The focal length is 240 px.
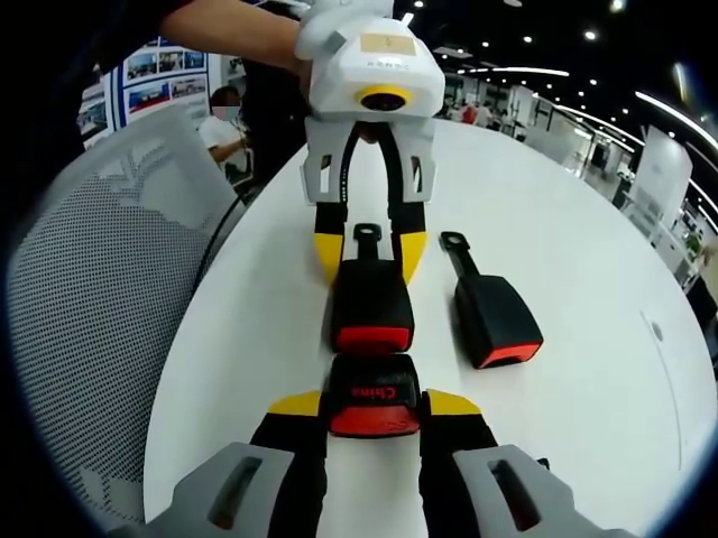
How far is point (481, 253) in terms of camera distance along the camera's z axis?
232 millimetres

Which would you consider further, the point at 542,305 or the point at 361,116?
the point at 542,305

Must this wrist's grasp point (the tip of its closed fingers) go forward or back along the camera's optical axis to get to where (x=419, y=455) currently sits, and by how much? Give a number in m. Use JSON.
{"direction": "back", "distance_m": 0.020}

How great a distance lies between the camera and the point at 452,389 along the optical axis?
0.13 meters

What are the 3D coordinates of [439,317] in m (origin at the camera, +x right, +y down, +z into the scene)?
(0.055, 0.030, 0.175)

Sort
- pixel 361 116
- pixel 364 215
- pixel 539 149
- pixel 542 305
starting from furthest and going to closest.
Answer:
pixel 539 149 → pixel 364 215 → pixel 542 305 → pixel 361 116

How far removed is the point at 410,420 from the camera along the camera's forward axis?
10.0 cm

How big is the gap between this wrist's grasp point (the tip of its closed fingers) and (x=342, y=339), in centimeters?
3.3

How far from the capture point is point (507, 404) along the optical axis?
4.85 inches

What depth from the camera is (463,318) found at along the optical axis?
0.526 feet

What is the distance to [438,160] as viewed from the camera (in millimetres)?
461

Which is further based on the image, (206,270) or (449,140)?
(449,140)

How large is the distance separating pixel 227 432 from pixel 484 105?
6.72 metres

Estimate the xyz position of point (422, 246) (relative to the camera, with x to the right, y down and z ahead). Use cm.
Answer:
(4.2, -2.5, 17.7)

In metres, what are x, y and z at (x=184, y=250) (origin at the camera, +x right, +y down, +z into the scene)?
(-0.193, -0.030, 0.197)

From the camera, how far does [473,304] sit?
0.15 metres

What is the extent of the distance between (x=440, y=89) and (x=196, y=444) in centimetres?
24.8

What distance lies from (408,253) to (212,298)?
0.565 feet

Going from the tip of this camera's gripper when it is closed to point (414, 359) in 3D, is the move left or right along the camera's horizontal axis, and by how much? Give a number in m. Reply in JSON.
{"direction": "right", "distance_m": 0.028}

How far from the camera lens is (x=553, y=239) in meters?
0.27

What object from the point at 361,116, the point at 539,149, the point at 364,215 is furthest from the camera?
the point at 539,149

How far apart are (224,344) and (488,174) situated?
54.3cm

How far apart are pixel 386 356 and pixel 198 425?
0.13 metres

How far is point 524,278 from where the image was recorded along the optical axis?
8.21 inches

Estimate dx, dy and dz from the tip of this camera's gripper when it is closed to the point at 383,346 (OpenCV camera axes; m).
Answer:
(0.006, -0.021, 0.013)

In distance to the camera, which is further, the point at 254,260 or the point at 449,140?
the point at 449,140

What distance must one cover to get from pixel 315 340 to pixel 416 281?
0.318 feet
